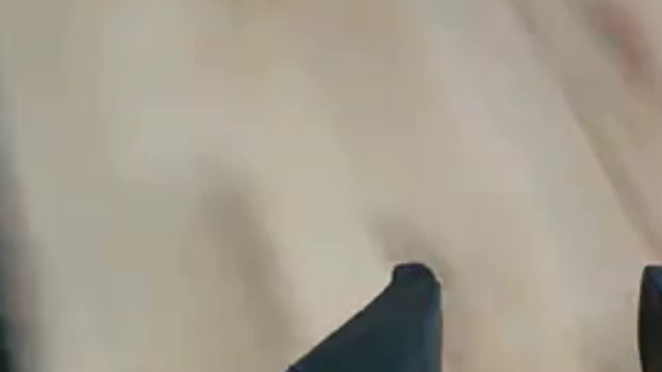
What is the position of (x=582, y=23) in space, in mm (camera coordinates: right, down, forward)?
(101, -65, 307)

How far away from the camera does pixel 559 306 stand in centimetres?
27.4

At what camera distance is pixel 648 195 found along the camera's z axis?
0.28m

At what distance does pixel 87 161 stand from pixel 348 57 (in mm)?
114

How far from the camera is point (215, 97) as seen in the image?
0.34 m

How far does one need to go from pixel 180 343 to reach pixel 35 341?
5.7 cm

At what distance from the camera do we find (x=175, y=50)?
354 millimetres

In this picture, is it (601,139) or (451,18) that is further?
(451,18)

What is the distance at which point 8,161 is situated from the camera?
35.6 cm

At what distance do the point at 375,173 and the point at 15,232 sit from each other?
14.6cm

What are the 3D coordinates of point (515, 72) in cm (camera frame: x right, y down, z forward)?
(7.3, -4.5, 30.8)

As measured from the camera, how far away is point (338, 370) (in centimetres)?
7.5

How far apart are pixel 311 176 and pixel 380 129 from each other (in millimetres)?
32

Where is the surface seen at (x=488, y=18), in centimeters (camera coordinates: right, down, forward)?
(6.4, -6.8, 31.9)

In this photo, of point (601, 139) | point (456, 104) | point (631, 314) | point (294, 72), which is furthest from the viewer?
point (294, 72)

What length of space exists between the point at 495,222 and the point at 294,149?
0.282 feet

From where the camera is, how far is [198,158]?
33.3cm

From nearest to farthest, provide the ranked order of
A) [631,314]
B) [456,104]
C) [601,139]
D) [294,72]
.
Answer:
[631,314], [601,139], [456,104], [294,72]

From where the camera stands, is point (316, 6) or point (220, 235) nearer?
point (220, 235)

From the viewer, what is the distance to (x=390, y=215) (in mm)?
302

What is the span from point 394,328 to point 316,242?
22.4 cm

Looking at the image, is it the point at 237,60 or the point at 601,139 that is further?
the point at 237,60

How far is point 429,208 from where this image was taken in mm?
299
